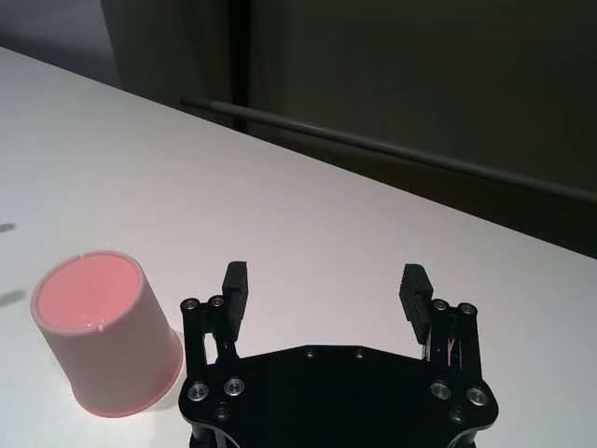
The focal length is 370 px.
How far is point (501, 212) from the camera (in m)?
0.881
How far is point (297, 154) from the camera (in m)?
0.438
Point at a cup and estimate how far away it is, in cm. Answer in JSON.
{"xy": [105, 346], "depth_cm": 17.6}
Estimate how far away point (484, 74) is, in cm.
71.8
